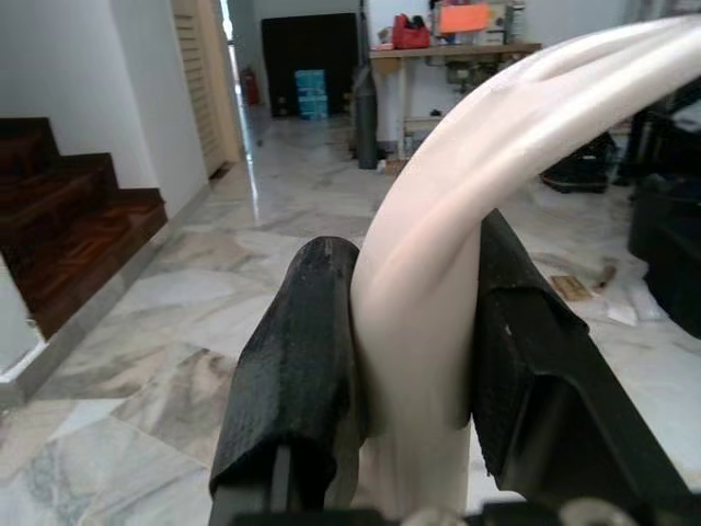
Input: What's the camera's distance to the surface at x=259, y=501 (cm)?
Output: 7.5
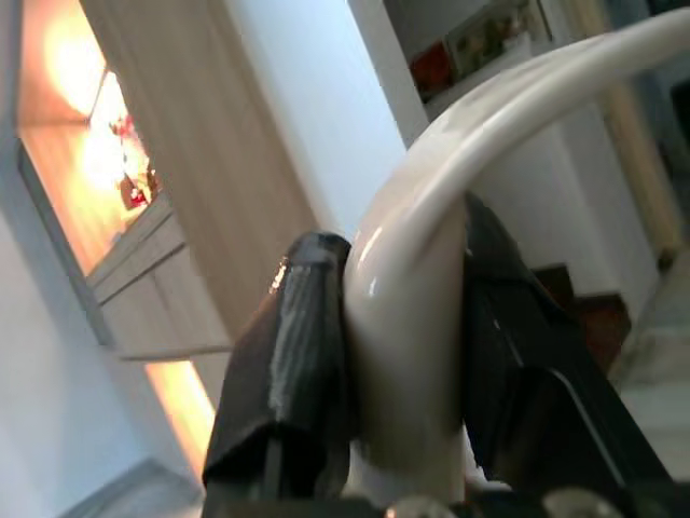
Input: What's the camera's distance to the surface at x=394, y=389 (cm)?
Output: 6.9
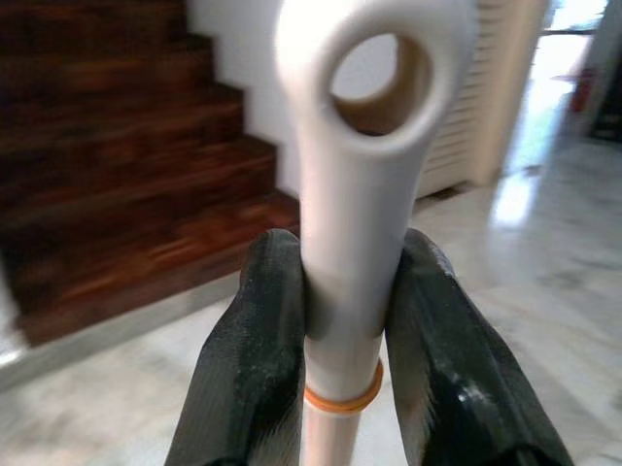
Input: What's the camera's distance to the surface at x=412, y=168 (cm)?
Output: 6.6
